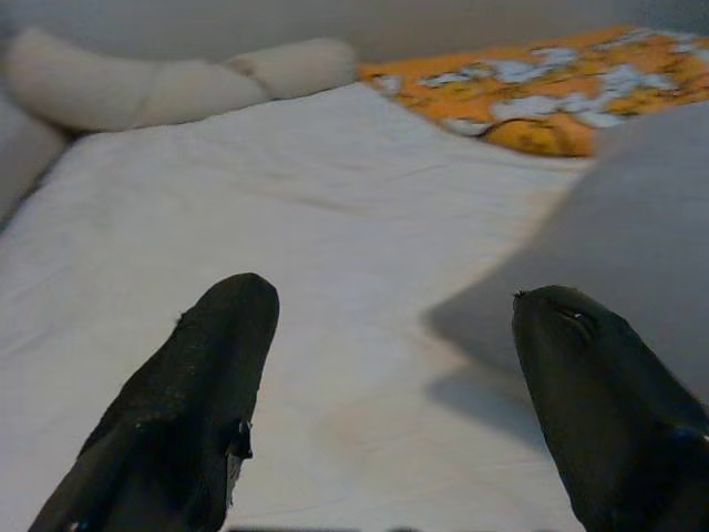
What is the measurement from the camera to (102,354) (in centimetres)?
41.9

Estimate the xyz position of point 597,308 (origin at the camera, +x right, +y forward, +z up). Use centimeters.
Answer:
(4.4, 8.3, -0.8)

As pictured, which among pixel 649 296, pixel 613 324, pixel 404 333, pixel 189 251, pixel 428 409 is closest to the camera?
pixel 613 324

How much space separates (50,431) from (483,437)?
0.325m

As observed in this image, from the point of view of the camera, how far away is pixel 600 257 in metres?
0.254

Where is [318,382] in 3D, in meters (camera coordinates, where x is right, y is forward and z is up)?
(-0.030, 0.366, -0.093)

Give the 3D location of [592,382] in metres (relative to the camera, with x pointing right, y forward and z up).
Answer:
(0.037, 0.072, -0.018)

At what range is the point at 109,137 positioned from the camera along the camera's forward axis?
94.8cm

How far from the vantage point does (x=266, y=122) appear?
923 mm

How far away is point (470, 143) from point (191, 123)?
1.951 ft

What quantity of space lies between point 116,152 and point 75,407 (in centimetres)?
64.4

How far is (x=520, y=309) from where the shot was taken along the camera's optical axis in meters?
0.101

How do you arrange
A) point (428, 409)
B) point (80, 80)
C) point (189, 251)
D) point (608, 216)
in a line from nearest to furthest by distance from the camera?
point (608, 216) → point (428, 409) → point (189, 251) → point (80, 80)

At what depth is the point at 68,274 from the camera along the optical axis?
1.767 feet

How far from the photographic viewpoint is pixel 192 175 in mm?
761

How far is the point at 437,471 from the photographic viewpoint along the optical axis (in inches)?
11.64

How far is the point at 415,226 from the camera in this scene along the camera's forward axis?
55.9 centimetres

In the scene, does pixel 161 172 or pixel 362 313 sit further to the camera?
pixel 161 172

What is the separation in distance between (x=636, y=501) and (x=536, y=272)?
21.8 centimetres

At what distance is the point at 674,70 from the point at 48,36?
126.9 centimetres

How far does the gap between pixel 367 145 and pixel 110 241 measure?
431 millimetres

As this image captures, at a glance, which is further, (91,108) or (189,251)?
(91,108)

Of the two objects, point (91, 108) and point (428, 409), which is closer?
point (428, 409)
